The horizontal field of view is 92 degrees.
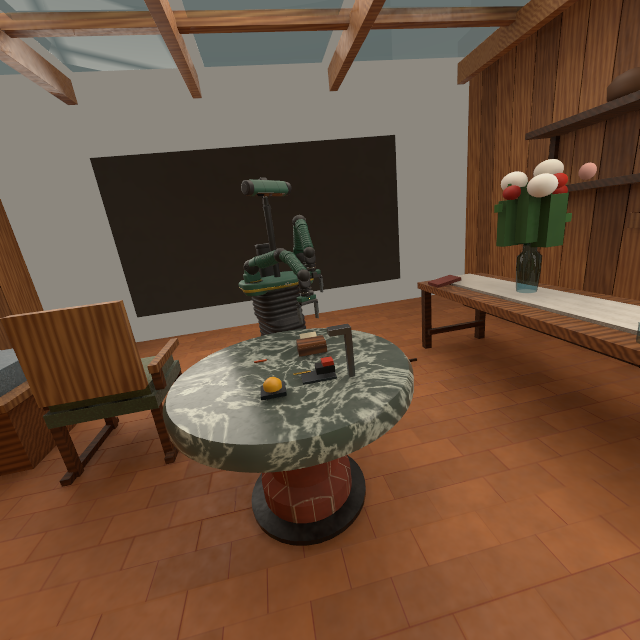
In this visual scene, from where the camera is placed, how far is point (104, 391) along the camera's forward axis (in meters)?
1.999

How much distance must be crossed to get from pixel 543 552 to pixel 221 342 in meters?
4.172

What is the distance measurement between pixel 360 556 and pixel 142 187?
7.320m

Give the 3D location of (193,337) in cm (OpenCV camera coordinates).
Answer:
(-208.5, 28.8, 504.3)

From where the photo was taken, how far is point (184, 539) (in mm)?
1625

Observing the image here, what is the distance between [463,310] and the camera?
4.801 meters

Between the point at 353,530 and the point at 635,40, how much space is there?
160.35 inches

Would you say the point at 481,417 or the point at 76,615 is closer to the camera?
the point at 76,615

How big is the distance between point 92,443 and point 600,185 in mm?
4606

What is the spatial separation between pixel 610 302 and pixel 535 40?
3022 millimetres

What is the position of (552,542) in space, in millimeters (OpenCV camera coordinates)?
(1068, 1022, 1406)

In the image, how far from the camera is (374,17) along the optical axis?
2.460 metres

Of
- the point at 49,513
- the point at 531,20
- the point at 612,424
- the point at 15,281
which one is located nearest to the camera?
the point at 49,513

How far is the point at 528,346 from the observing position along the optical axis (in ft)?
10.977

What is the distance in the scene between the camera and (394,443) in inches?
84.24

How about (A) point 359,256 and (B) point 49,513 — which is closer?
(B) point 49,513

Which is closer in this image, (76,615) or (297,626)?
(297,626)

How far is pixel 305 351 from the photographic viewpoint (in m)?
1.688

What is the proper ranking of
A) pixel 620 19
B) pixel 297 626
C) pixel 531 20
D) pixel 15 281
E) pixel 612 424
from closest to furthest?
pixel 297 626 → pixel 612 424 → pixel 620 19 → pixel 531 20 → pixel 15 281

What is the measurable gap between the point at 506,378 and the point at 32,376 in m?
3.589

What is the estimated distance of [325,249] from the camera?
289.48 inches

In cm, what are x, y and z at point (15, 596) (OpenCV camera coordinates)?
(-143.8, 130.6, 144.5)

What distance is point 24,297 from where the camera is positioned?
368.2 cm
